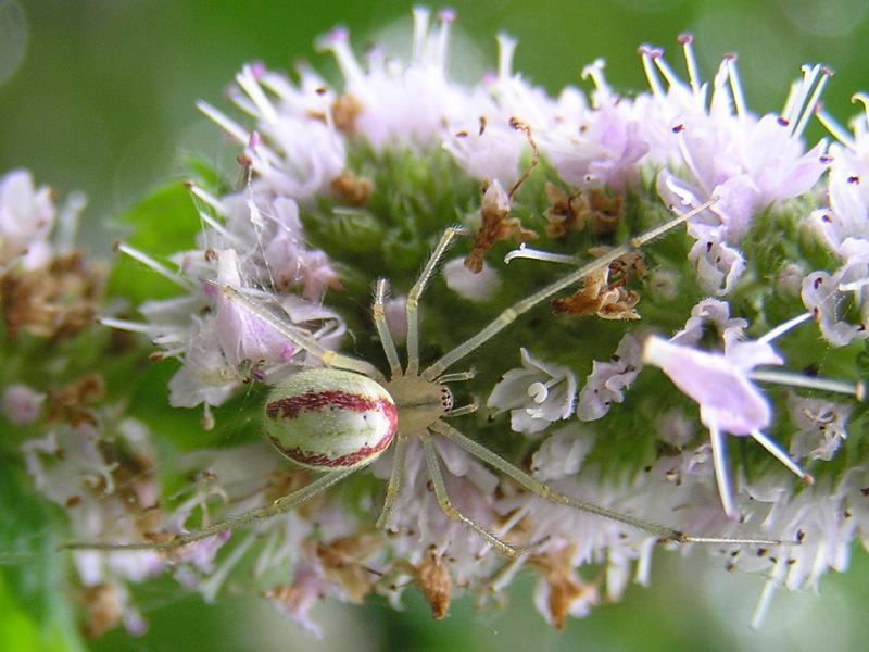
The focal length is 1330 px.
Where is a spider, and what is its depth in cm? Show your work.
Pixel: (395, 413)
Edges: (70, 543), (710, 201)
Apparent span = sqrt((710 - 70)**2 + (543 - 201)**2) = 726 px
Physical span ~ 2.6 cm
Distance from the camera = focal length * physical span / apparent span = 1330 * 2.6 / 726 = 4.8 cm
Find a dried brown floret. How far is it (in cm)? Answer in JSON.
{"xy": [500, 209], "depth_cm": 4.7}
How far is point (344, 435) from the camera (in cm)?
4.7
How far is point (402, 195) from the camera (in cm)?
5.0
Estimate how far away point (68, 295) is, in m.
0.055
